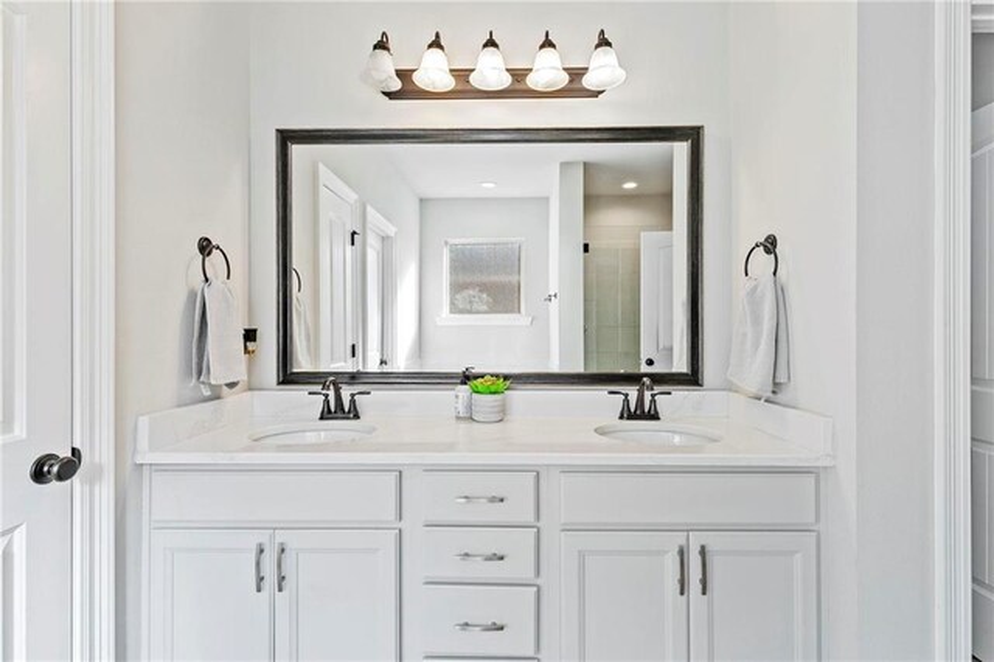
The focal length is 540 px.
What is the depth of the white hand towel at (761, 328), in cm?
160.6
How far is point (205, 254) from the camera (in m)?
1.68
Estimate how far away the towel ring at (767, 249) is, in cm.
165.6
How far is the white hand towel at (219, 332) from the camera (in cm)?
162.9
